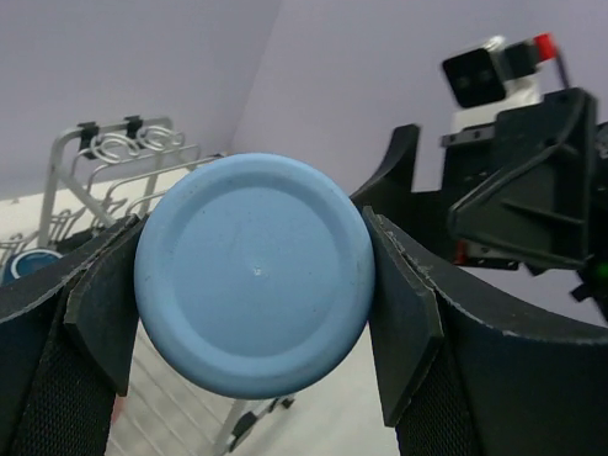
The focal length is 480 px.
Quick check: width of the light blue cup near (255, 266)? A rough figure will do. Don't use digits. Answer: six centimetres
